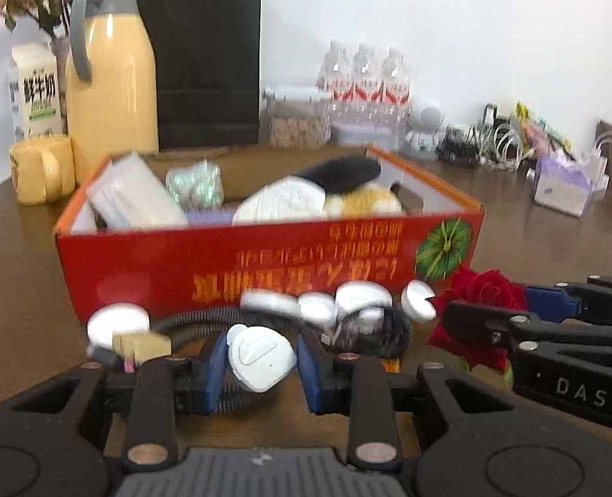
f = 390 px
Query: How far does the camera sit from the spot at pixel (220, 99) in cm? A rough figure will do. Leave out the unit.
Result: 61
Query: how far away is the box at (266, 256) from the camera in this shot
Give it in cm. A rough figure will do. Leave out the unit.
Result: 26
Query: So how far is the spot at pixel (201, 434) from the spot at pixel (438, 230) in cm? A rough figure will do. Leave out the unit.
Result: 22
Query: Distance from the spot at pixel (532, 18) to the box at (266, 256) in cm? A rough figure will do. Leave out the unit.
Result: 98
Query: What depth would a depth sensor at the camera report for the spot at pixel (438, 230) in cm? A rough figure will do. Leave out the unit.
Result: 29
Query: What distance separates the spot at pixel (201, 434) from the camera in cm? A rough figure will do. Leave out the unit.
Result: 18
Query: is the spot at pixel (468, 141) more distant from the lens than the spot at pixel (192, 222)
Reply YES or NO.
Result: YES.
